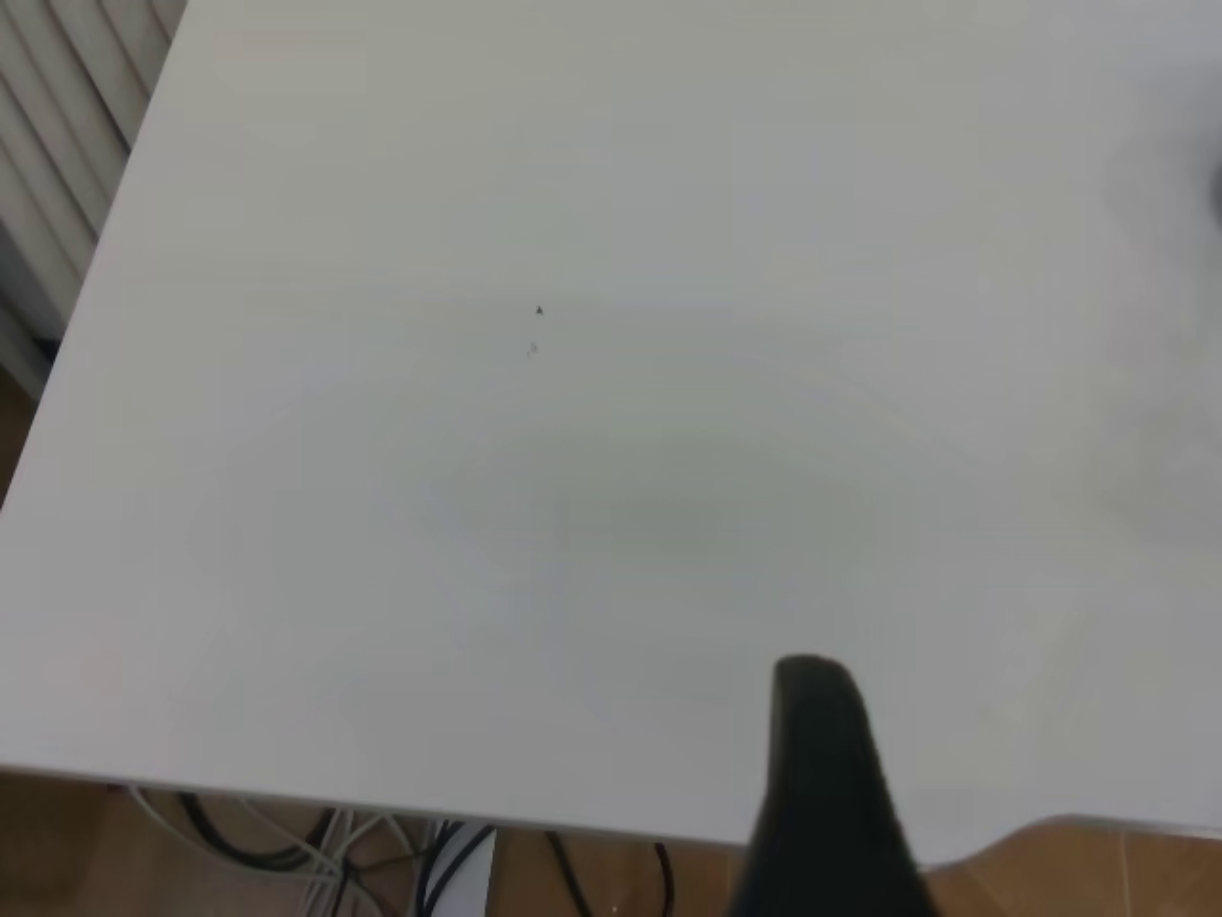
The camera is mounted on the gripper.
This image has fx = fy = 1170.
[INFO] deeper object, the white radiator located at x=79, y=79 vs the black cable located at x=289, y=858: black cable
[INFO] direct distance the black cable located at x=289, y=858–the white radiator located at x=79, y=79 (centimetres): 80.2
